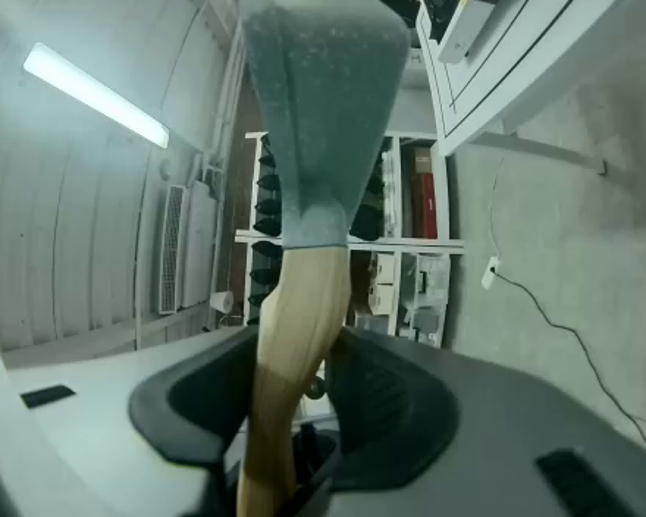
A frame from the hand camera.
Between the point at (461, 278) and the point at (112, 107), the object deeper in the scene is the point at (461, 278).
Measured from the camera, the point at (477, 232) is 5 feet away.
Between the point at (273, 253) and the point at (206, 287), the one that comes first in depth is the point at (273, 253).
